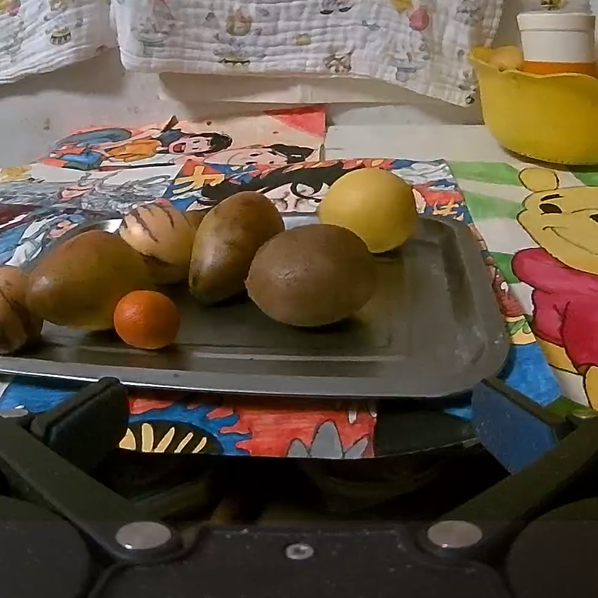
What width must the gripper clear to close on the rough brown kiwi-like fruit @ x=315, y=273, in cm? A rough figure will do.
6cm
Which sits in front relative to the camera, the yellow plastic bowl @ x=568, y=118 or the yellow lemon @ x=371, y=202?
The yellow lemon
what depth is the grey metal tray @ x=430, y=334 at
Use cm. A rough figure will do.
26cm
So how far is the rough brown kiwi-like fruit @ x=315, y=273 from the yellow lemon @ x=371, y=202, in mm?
89mm
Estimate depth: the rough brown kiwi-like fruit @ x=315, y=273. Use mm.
255mm
